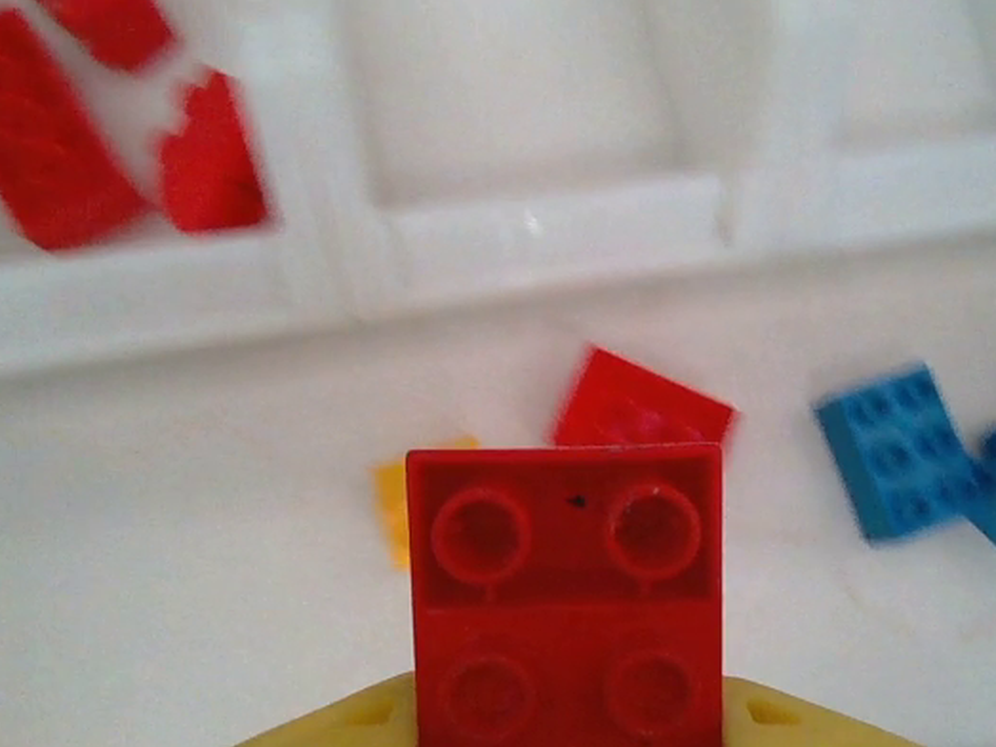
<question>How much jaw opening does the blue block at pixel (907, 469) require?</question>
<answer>3.5 centimetres.</answer>
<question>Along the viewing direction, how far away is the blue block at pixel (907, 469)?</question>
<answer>22.0 centimetres.</answer>
